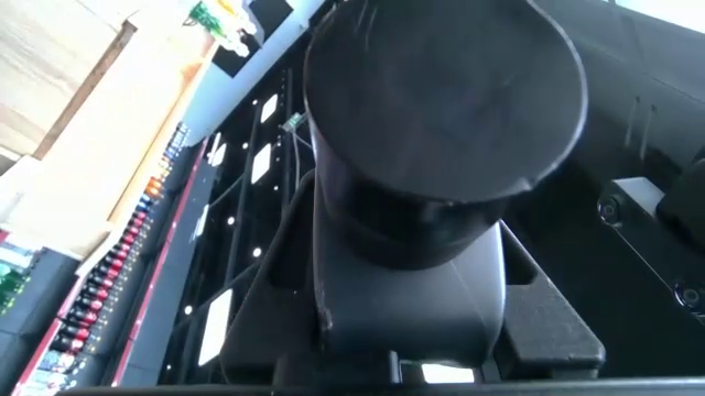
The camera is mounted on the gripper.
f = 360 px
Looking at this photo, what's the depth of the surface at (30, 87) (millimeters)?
I'd say 547 millimeters.

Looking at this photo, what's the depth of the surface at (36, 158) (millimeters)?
I'd say 618 millimeters.

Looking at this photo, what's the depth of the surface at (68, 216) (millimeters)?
I'd say 707 millimeters.

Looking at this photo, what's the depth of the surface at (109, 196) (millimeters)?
I'd say 813 millimeters.

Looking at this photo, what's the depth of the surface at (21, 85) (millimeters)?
I'd say 545 millimeters.

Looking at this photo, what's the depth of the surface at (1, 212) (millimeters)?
I'd say 679 millimeters.

